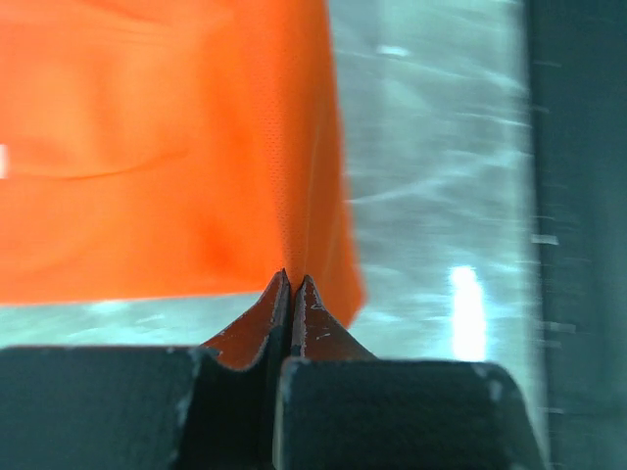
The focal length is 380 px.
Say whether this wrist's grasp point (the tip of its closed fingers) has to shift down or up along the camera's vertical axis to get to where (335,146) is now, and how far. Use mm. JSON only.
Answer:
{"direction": "up", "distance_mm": 77}

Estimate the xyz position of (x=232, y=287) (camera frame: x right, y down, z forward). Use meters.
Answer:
(-0.054, 0.034, 0.262)

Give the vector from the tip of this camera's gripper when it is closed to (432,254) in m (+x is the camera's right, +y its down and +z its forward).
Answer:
(0.082, -0.007, 0.092)

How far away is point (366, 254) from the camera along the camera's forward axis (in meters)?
0.25

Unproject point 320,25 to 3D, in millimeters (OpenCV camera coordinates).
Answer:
(6, -138, 248)

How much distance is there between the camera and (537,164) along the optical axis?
0.756 ft

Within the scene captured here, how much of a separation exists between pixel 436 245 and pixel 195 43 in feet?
0.68

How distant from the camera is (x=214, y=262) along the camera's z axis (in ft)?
0.86

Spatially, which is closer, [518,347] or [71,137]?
[518,347]

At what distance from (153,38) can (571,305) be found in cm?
32.0

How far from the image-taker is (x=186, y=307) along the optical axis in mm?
270

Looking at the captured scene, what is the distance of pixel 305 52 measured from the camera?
24.3 centimetres

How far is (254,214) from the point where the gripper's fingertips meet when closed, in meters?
0.12

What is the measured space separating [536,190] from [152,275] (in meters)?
0.26

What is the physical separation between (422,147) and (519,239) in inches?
3.23

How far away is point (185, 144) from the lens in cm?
26.1

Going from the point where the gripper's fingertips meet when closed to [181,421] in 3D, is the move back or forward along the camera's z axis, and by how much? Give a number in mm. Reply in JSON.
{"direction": "back", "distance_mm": 115}

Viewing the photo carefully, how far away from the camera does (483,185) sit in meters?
0.24

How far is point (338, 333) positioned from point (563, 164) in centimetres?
21.0

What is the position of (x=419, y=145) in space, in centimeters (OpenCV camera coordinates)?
(6.8, -5.8, 24.2)

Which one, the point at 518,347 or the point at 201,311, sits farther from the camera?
the point at 201,311

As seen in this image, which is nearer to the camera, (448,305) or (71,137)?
(448,305)

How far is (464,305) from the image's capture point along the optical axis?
239mm

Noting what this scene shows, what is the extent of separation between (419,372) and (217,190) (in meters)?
0.24

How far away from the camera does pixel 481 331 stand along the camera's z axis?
0.24 metres
